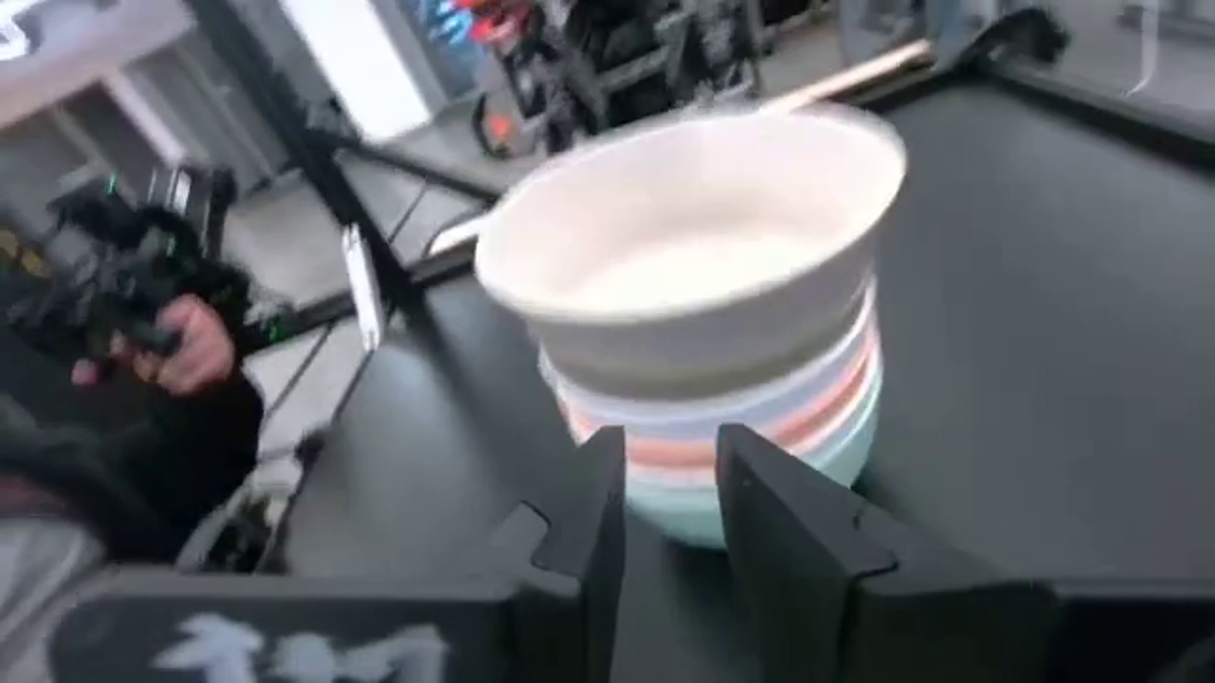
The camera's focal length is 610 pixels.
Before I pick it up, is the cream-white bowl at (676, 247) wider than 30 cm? Nope.
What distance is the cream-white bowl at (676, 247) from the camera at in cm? 32.0
